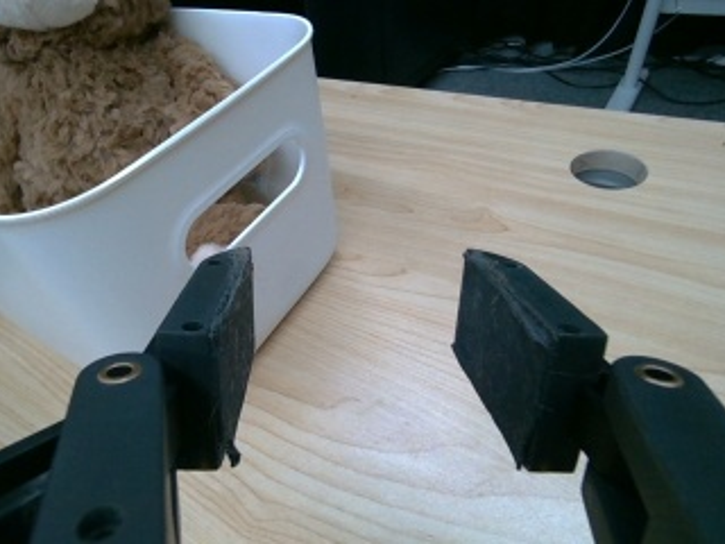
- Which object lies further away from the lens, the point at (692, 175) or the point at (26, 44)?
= point at (692, 175)
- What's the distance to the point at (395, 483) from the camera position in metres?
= 0.226
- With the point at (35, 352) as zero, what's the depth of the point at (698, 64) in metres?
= 1.437
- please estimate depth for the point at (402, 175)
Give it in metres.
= 0.393
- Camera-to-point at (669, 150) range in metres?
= 0.382
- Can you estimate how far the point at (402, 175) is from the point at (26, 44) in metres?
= 0.260
